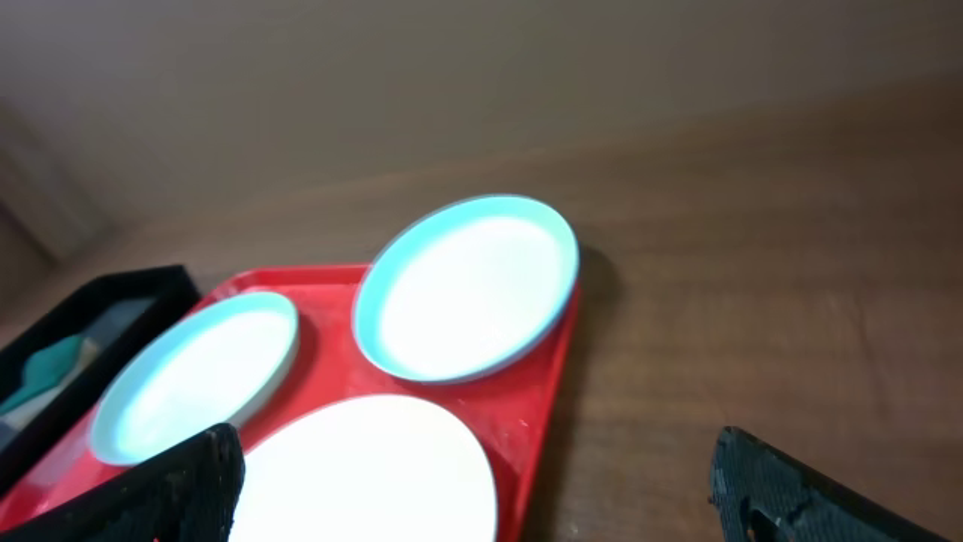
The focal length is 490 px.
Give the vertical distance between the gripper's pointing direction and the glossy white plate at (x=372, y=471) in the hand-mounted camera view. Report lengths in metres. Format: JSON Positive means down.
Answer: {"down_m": 0.164}
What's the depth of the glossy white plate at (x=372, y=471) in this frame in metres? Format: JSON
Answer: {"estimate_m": 0.295}
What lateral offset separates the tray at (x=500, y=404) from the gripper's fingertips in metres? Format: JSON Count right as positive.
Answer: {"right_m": 0.014}
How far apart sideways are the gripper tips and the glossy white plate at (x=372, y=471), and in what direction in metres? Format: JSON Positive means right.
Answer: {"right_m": -0.065}
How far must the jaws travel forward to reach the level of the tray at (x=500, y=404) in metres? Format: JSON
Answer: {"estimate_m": 0.174}
